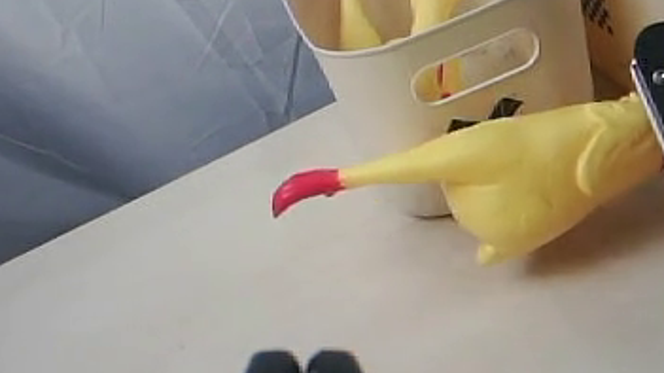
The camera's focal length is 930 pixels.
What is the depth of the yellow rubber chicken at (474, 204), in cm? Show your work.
True size ≈ 8.0 cm
Edge pixels: (454, 134), (490, 261)
Size in the image = √((490 − 454)² + (261 − 134)²) = 132 px
Distance = focal length × true size / size in the image = 930 × 8.0 / 132 = 56.4 cm
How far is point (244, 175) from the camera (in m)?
0.779
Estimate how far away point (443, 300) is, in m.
0.574
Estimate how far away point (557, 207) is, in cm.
52.6
